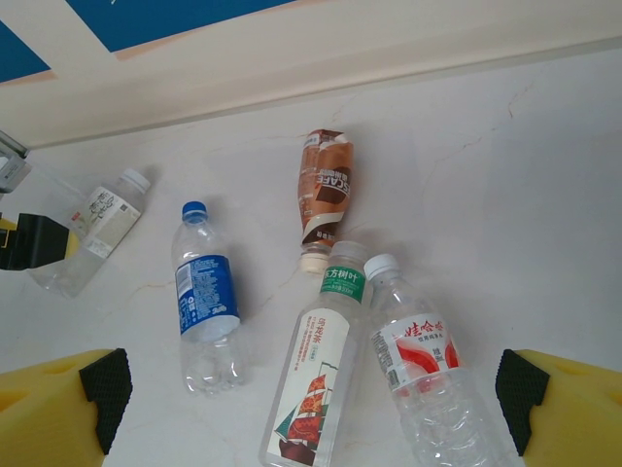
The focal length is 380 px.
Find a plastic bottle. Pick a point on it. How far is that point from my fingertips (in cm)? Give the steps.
Where the fingertips would meet: at (314, 370), depth ≈ 9.4 cm
Plastic bottle: at (448, 427), depth ≈ 26.1 cm
Ahead = object depth - fingertip depth = 26.1 - 9.4 = 16.7 cm
Right of the fingertips ≈ 9.5 cm
Down from the fingertips ≈ 10.0 cm
Distance = sqrt(ahead^2 + right^2 + down^2) = sqrt(16.7^2 + 9.5^2 + 10.0^2) = 21.7 cm
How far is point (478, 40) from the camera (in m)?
0.484
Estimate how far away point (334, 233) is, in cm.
41.3
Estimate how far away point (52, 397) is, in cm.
6.8
